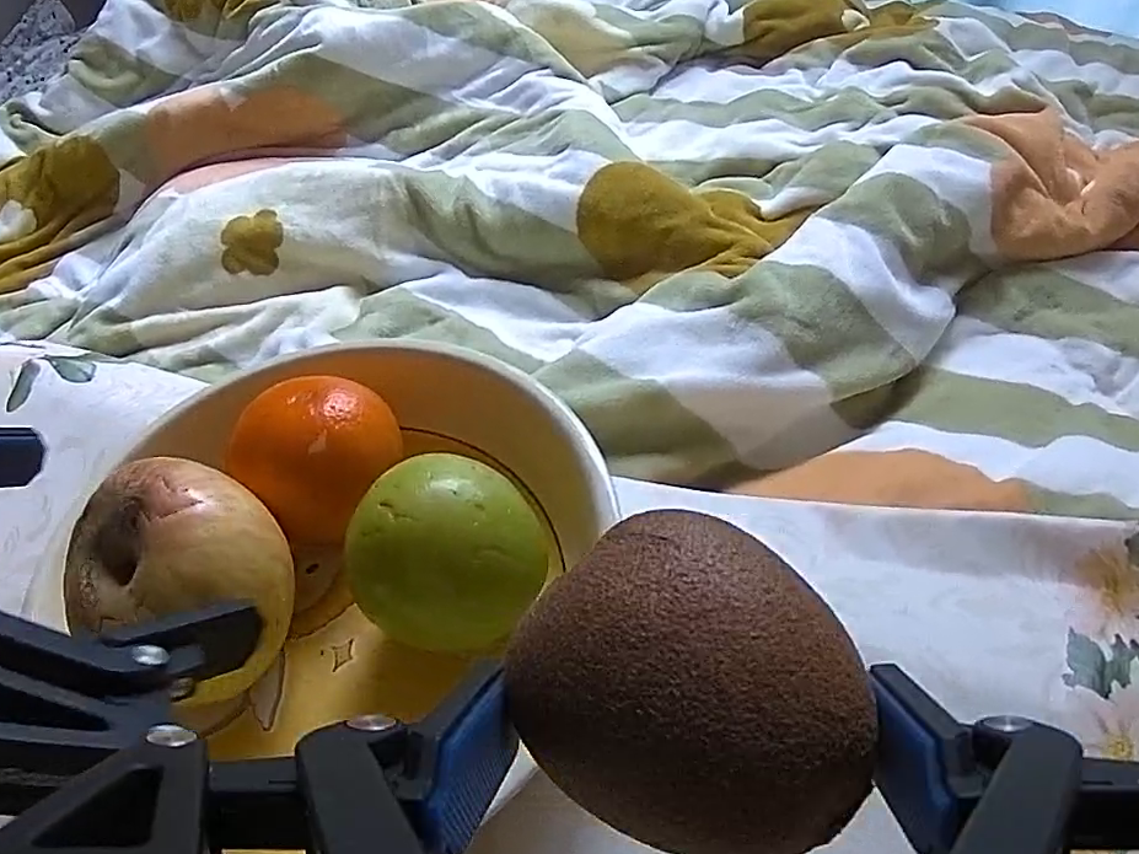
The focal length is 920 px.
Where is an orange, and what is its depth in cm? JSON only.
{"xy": [311, 442], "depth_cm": 25.3}
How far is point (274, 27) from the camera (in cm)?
82.2
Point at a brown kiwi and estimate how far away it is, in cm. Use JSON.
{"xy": [686, 686], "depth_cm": 10.9}
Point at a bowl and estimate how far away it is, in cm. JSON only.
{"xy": [468, 403], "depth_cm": 29.3}
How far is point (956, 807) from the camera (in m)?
0.09
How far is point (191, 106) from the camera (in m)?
0.80
